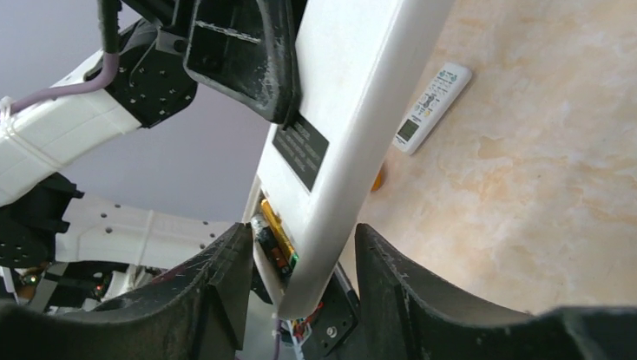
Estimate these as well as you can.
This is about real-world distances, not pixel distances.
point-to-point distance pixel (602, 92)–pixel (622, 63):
3.0cm.
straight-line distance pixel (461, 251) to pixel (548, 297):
9.5cm.
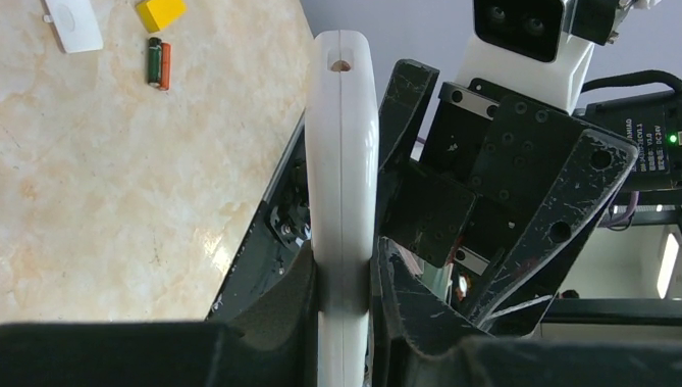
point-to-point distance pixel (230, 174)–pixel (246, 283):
12.5cm.
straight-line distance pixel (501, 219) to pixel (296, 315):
16.1cm.
